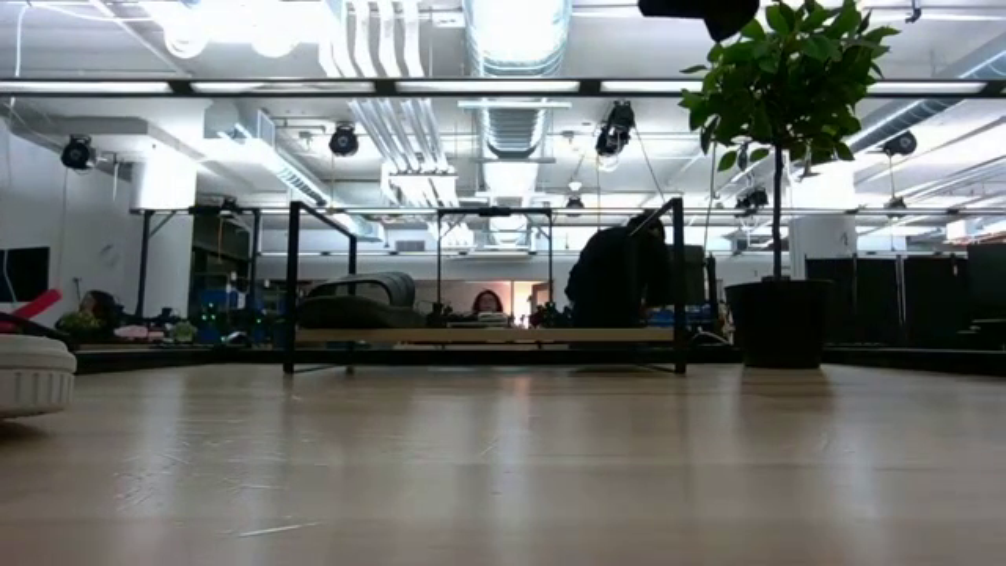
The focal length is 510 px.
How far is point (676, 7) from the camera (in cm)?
34.5
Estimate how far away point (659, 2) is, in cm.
34.4
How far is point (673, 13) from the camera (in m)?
0.348
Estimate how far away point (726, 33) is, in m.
0.401
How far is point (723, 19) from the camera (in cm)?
36.7
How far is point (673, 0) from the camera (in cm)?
34.4
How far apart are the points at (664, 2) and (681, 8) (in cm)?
1.3
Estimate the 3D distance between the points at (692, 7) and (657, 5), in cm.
2.4
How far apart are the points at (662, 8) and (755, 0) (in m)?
0.094
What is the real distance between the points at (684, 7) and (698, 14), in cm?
1.5
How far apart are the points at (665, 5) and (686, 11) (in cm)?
1.5
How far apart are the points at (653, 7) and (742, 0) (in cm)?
6.4
